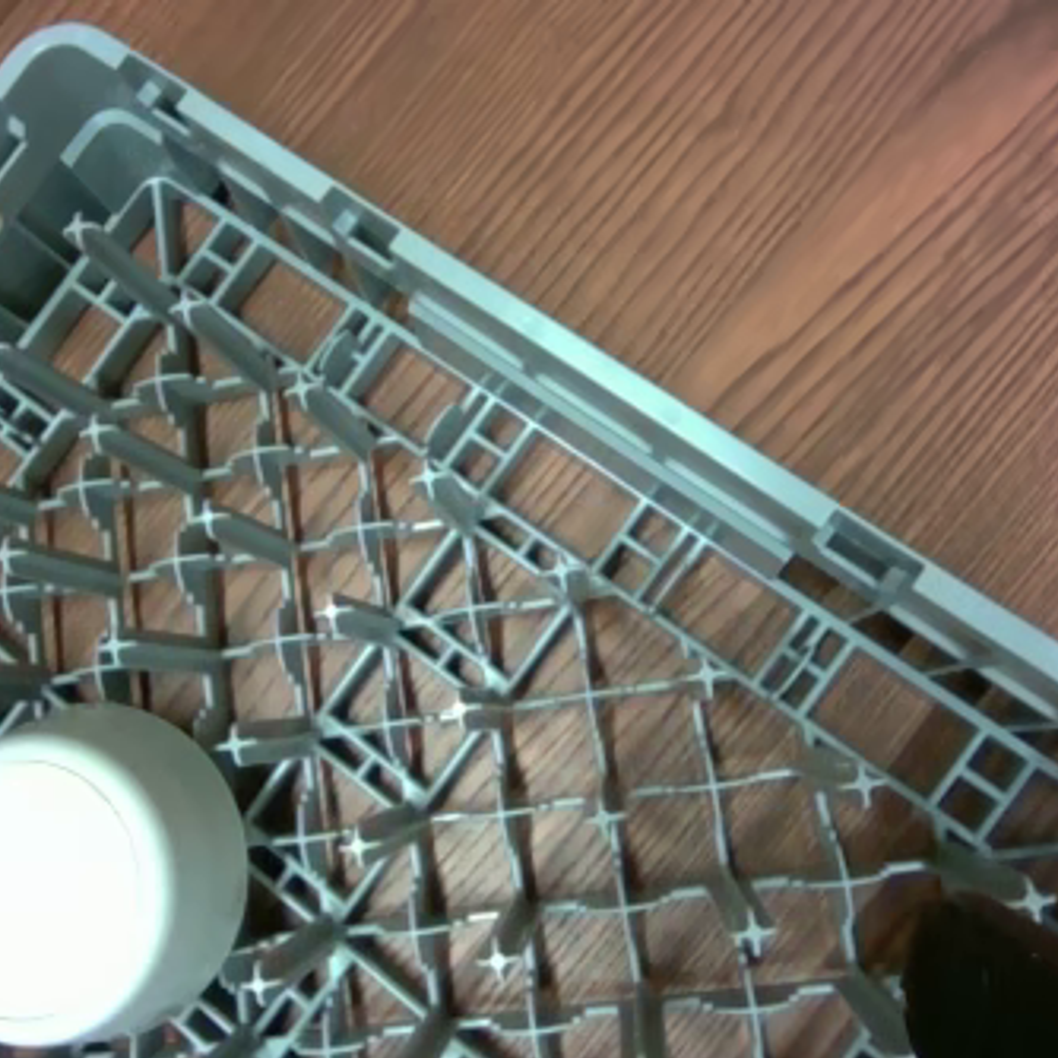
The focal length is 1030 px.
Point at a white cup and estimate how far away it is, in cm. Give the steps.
Position in the image: (71, 856)
Edge pixels: (24, 726), (138, 1028)
Size in pixels = √((138 - 24)² + (1028 - 726)²) = 323 px
Actual size ≈ 10.4 cm
Depth = focal length · actual size / size in pixels = 1030 · 10.4 / 323 = 33.2 cm
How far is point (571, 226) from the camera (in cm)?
42.6
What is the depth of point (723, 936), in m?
0.371
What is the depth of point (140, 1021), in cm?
33.4
